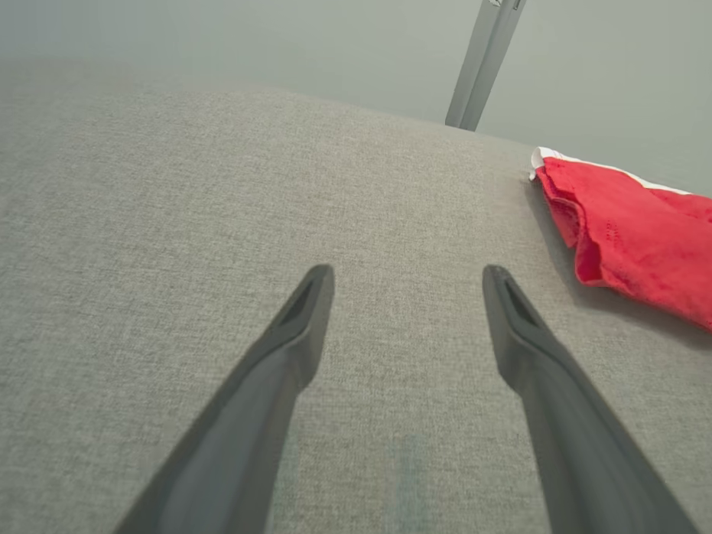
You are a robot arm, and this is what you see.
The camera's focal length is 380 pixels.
camera-to-metal post near x=483, y=63 distance (cm) ... 62.5
the metal post near x=483, y=63–the garment near x=671, y=252 distance (cm) ... 55.3
closest between the spot at pixel x=603, y=14 and the spot at pixel x=136, y=290 ... spot at pixel x=136, y=290
the spot at pixel x=497, y=187 vs the garment near x=671, y=252 depth delta (cm) ... 9.5
the spot at pixel x=603, y=14 ↔ the spot at pixel x=653, y=433 distance (cm) ... 69.3
the spot at pixel x=297, y=12 distance from lens (cm) ... 59.7
viewer distance to the spot at pixel x=657, y=402 (cm) ... 17.6
sensor-to-spot at pixel x=653, y=433 distance (cm) ... 16.6
